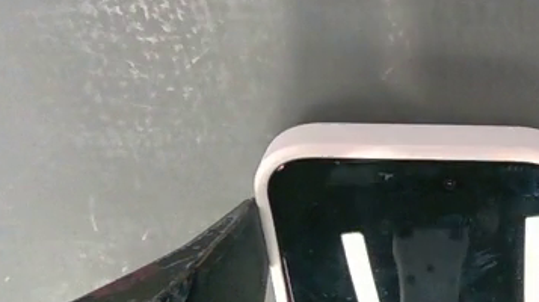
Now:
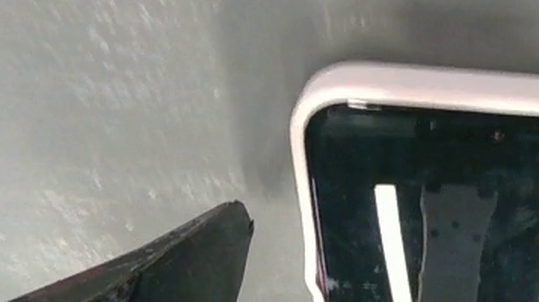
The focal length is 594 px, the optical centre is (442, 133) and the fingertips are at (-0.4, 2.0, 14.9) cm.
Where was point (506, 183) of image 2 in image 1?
[466, 226]
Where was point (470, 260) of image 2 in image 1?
out of view
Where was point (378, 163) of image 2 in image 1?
[342, 215]
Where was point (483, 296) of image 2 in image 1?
out of view
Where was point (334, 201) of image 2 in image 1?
[301, 255]
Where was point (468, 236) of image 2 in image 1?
[444, 279]
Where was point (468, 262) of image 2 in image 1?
out of view
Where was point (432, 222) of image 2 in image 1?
[407, 268]
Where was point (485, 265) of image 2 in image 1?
out of view
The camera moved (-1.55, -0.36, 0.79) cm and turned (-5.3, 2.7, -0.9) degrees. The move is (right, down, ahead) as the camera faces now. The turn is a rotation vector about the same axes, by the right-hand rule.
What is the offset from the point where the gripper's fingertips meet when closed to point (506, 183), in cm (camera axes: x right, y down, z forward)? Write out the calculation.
In image 1: (466, 226)
Lens distortion: small
Corrected for the turn = (466, 226) rotated by (5.3, -2.7, 0.9) degrees = (437, 170)
Shift in x = 437 - 506 = -69 px
Pixels from centre = 437 - 442 = -5 px
Depth = (focal length * move right - pixels from centre * move ahead) / shift = (594 * (-1.55) - (-5) * 0.79) / (-69) = (-920.7 - (-3.95)) / (-69) = -916.75 / (-69) = 13.3 cm
Right of the camera = (x - centre x) * depth / focal length = (506 - 442) * 13.3 / 594 = 1.4 cm
Down from the camera = (y - centre y) * depth / focal length = (183 - 133) * 13.3 / 594 = 1.1 cm
Offset = (right, down, depth) - fingertips = (1.4, 1.1, 13.3) - (-0.4, 2.0, 14.9) = (1.8, -0.9, -1.6) cm
Between the fingers? no
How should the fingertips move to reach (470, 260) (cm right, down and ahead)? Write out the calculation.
In image 1: out of view, so can't triangulate
Depth by eye: about 14.8 cm
Right of the camera = (x - centre x) * depth / focal length = (470 - 442) * 14.8 / 594 = 0.7 cm
Down from the camera = (y - centre y) * depth / focal length = (260 - 133) * 14.8 / 594 = 3.2 cm
Offset = (right, down, depth) - fingertips = (0.7, 3.2, 14.8) - (-0.4, 2.0, 14.9) = (1.1, 1.2, -0.1) cm
Between the fingers? yes
